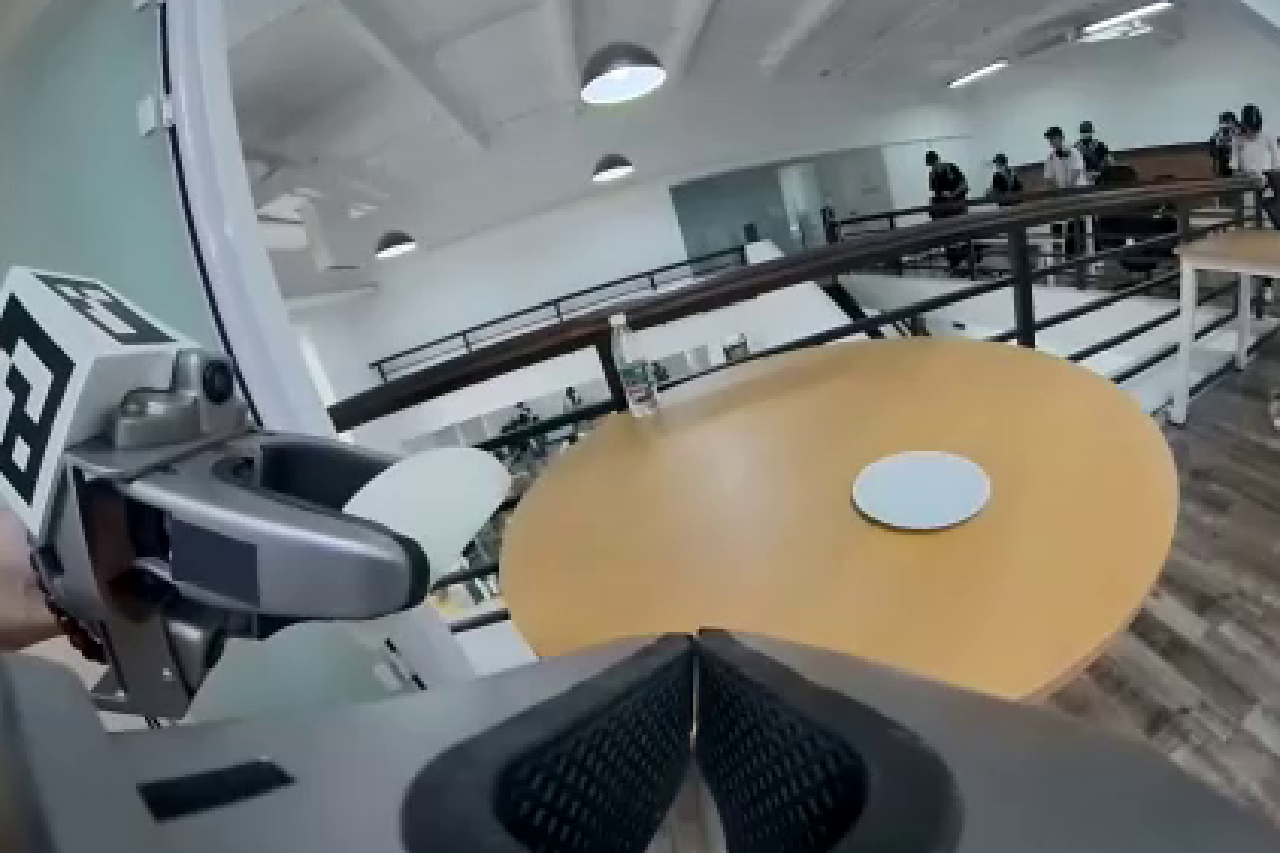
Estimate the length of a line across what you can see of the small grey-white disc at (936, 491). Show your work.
Physical size: about 16.2 cm
Edges: (851, 491), (991, 491)
Size in pixels = 991 - 851 = 140 px
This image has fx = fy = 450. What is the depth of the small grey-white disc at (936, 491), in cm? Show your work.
Depth = focal length * physical size / size in pixels = 450 * 16.2 / 140 = 52.1 cm
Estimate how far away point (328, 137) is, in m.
3.64
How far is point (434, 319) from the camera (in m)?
6.16
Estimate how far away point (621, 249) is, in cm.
639.3
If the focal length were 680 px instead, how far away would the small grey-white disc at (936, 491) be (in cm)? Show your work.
Depth = focal length * physical size / size in pixels = 680 * 16.2 / 140 = 78.7 cm
